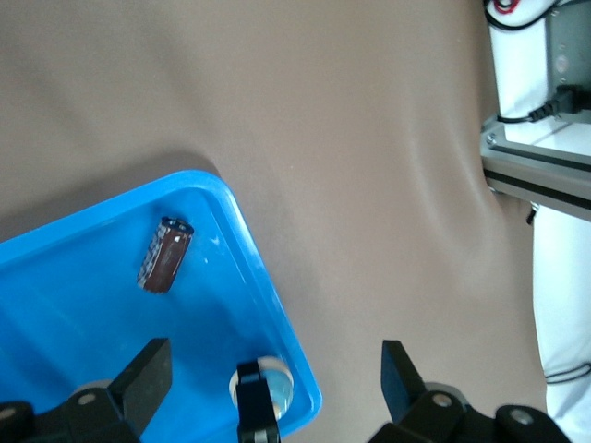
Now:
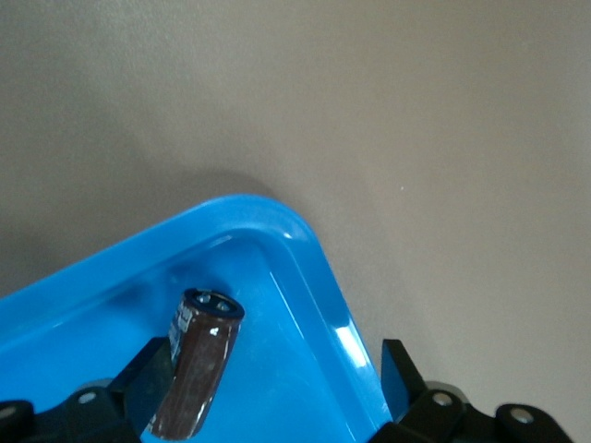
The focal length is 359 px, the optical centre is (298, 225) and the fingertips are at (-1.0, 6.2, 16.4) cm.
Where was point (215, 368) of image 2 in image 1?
[177, 258]
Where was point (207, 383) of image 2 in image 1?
[173, 266]
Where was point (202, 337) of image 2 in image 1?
[171, 241]
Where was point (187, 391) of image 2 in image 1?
[162, 269]
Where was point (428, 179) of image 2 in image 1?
[308, 162]
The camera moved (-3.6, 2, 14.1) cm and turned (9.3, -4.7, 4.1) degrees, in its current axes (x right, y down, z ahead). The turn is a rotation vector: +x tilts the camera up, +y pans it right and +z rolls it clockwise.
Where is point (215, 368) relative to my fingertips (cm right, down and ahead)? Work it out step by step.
Same point in image 1: (177, 258)
Lens distortion: small
With the camera's turn undone = (177, 258) rotated by (-9.3, 4.7, -4.1) degrees = (211, 324)
Shift in y = 324 - 368 = -44 px
Pixels from centre = 324 - 225 = 99 px
Depth = (focal length * move down - pixels from centre * move ahead) / shift = (359 * 2 - 99 * 14.1) / (-44) = (718 - 1395.9) / (-44) = -677.9 / (-44) = 15.4 cm
Right of the camera = (x - centre x) * depth / focal length = (215 - 298) * 15.4 / 359 = -3.6 cm
Down from the camera = (y - centre y) * depth / focal length = (368 - 225) * 15.4 / 359 = 6.1 cm
From the fingertips = (right, down, depth) - fingertips = (-3.6, 6.1, 15.4) - (-1.0, 6.2, 16.4) = (-2.6, -0.1, -1.0) cm
Would the fingertips close on that exact spot? maybe
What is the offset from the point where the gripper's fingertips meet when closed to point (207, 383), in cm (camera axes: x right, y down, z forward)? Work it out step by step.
Same point in image 1: (173, 266)
Lens distortion: small
With the camera's turn undone = (173, 266) rotated by (-9.3, 4.7, -4.1) degrees = (207, 333)
Shift in y = 333 - 383 = -50 px
Pixels from centre = 333 - 225 = 108 px
Depth = (focal length * move down - pixels from centre * move ahead) / shift = (359 * 2 - 108 * 14.1) / (-50) = (718 - 1522.8) / (-50) = -804.8 / (-50) = 16.1 cm
Right of the camera = (x - centre x) * depth / focal length = (207 - 298) * 16.1 / 359 = -4.1 cm
Down from the camera = (y - centre y) * depth / focal length = (383 - 225) * 16.1 / 359 = 7.1 cm
From the fingertips = (right, down, depth) - fingertips = (-4.1, 7.1, 16.1) - (-1.0, 6.2, 16.4) = (-3.1, 0.9, -0.3) cm
Would the fingertips close on that exact spot? maybe
